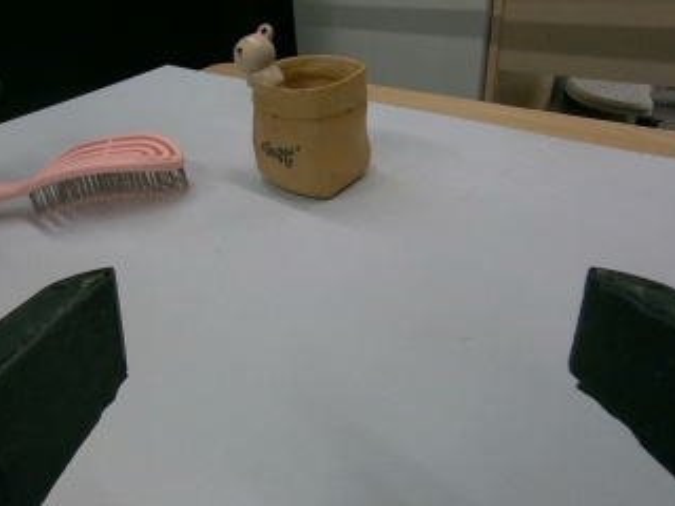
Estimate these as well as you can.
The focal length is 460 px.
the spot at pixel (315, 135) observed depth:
28.8cm
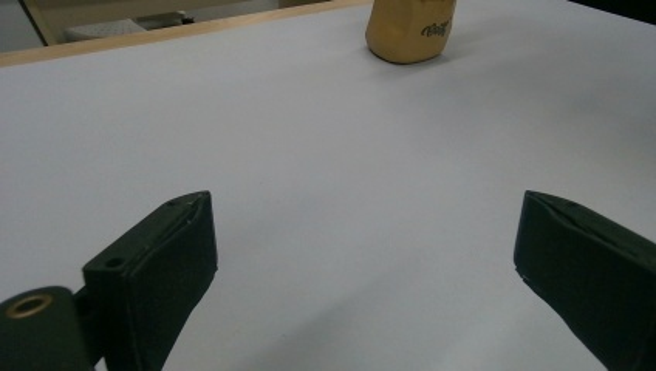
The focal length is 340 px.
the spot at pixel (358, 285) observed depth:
16.0cm
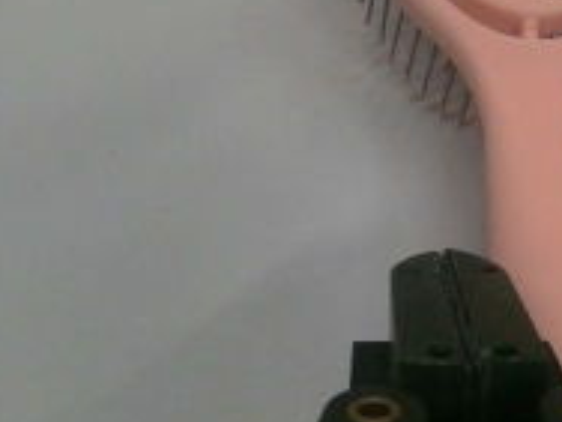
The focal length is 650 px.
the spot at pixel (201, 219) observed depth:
14.4cm
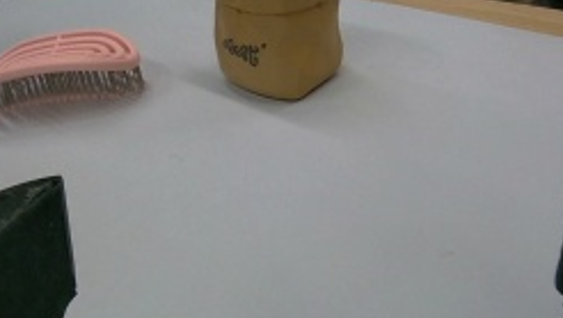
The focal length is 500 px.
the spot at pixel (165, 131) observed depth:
30.5cm
